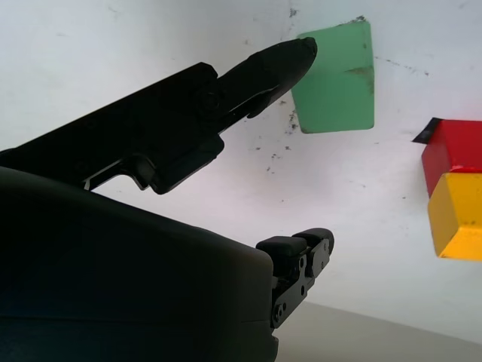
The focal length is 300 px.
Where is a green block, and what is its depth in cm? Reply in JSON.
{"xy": [337, 77], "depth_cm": 16.9}
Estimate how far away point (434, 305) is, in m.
0.594
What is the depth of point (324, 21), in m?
0.189
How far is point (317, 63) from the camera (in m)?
0.173
